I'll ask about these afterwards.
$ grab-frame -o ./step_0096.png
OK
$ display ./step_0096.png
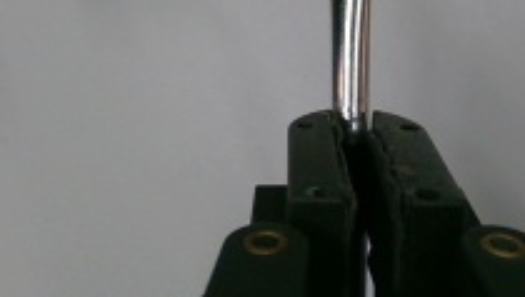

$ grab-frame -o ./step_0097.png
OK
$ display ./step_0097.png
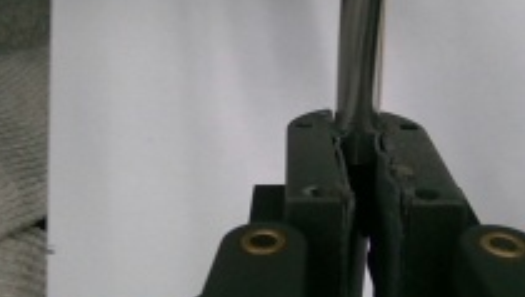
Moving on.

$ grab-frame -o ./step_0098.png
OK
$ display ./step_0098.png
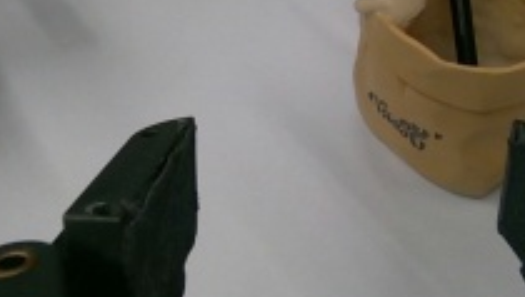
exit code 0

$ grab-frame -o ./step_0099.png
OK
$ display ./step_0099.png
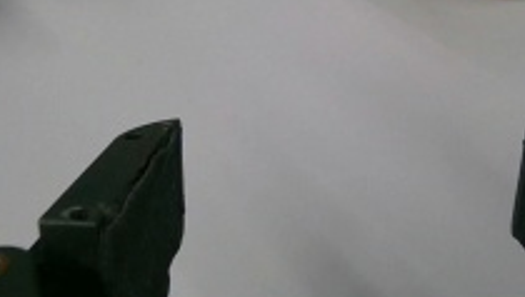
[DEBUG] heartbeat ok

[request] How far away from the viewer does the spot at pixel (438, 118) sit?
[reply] Roughly 0.182 m from the viewpoint.
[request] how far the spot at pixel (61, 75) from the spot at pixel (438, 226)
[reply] About 0.173 m apart.
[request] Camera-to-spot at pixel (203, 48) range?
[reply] 0.231 m from the camera.
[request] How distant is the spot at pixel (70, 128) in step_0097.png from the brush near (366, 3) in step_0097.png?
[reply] 0.192 m or so.
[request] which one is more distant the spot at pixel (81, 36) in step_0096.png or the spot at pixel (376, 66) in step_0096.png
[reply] Probably the spot at pixel (81, 36) in step_0096.png.
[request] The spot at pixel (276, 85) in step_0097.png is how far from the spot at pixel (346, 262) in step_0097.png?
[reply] Best guess: 0.161 m.
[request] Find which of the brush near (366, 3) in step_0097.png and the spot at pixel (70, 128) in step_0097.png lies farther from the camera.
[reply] Probably the spot at pixel (70, 128) in step_0097.png.
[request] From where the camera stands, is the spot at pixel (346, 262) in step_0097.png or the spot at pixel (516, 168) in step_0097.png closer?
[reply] The closer one is the spot at pixel (346, 262) in step_0097.png.
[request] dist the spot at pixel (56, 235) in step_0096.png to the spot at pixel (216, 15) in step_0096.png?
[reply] It's about 0.096 m.
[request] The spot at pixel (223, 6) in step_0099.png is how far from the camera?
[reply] Roughly 0.244 m.
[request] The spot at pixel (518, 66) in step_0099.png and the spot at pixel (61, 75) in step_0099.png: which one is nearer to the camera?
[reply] The spot at pixel (518, 66) in step_0099.png, it seems.
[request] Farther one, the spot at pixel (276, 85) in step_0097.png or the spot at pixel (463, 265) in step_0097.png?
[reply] The spot at pixel (276, 85) in step_0097.png is more distant.
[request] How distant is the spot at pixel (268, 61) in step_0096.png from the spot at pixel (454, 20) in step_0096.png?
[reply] roughly 0.065 m
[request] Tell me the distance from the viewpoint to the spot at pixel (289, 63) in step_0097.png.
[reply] I'd estimate 0.240 m.
